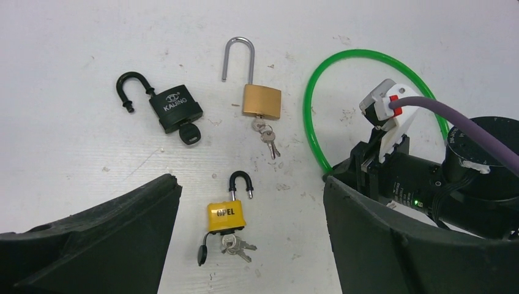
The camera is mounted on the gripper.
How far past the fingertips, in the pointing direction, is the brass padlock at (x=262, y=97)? About 23.0 centimeters.
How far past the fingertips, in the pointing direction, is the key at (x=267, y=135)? About 18.9 centimeters.
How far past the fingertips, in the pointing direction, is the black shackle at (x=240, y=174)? About 12.8 centimeters.
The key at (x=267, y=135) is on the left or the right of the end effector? Right.
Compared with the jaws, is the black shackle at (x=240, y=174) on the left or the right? Left.
